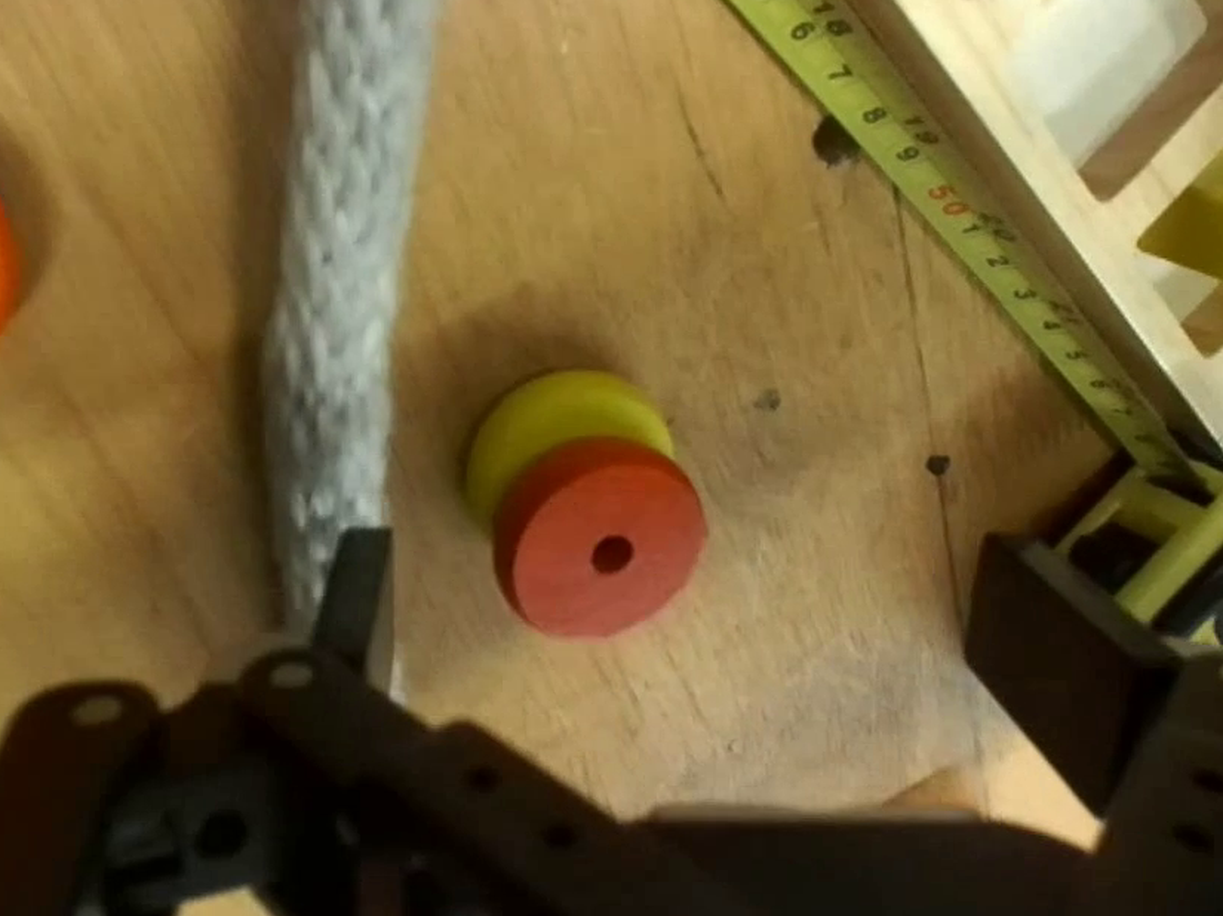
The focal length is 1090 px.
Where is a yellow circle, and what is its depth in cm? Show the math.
Pixel: (568, 406)
Edge pixels: (465, 470), (648, 401)
Size in the image = sqrt((648 - 465)**2 + (470 - 401)**2) = 196 px
True size ~ 3.1 cm
Distance = focal length * true size / size in the image = 1090 * 3.1 / 196 = 17.2 cm
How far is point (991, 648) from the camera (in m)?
0.156
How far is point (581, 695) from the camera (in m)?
0.215
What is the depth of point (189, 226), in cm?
15.5
